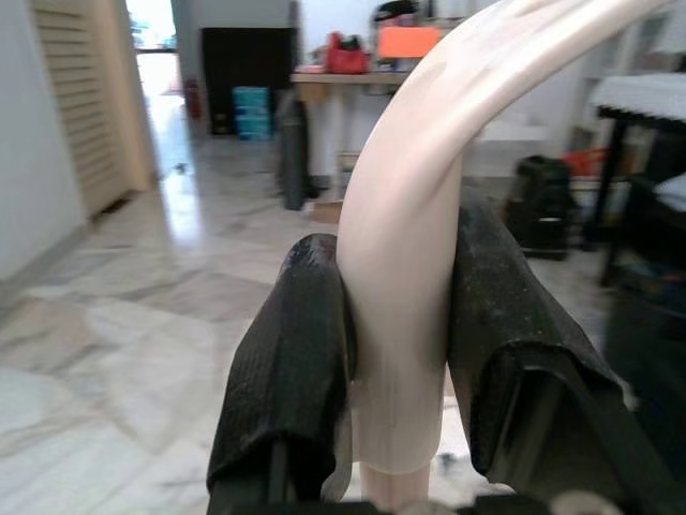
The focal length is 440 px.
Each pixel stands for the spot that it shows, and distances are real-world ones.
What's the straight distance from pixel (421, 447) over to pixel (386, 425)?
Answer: Somewhere around 1.3 centimetres.
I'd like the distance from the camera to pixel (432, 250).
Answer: Roughly 6.7 centimetres.
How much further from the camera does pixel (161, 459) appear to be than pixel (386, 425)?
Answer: About 83.6 centimetres further away.
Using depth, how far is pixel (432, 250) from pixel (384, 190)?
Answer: Just about 1.2 centimetres.
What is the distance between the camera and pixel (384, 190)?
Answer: Close to 6.4 centimetres.
